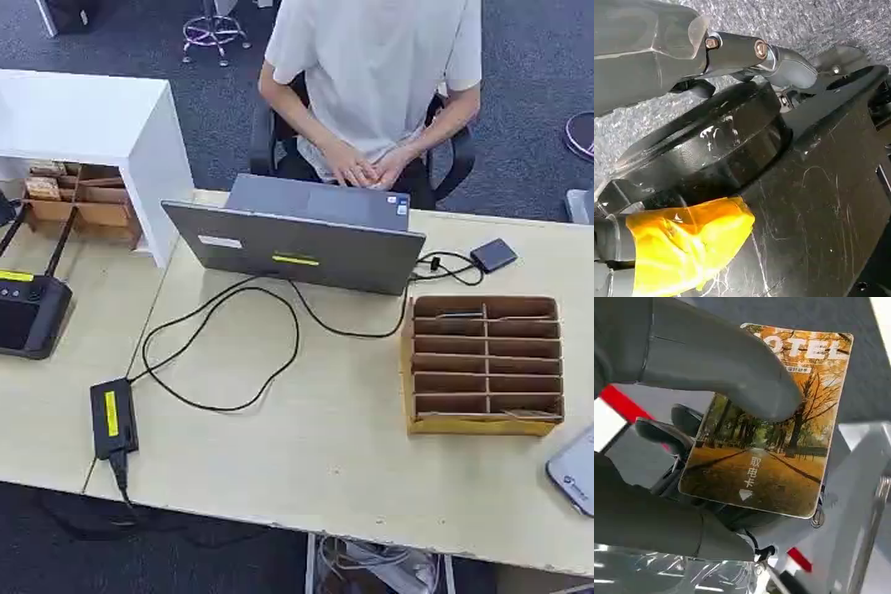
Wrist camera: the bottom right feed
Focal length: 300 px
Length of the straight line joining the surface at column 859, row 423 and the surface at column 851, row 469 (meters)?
0.337 meters
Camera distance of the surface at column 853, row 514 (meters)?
1.381 meters
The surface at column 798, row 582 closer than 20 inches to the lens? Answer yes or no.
No
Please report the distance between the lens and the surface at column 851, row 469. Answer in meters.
1.507 meters
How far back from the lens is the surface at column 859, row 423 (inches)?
66.7 inches
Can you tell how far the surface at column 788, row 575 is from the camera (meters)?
1.242 meters
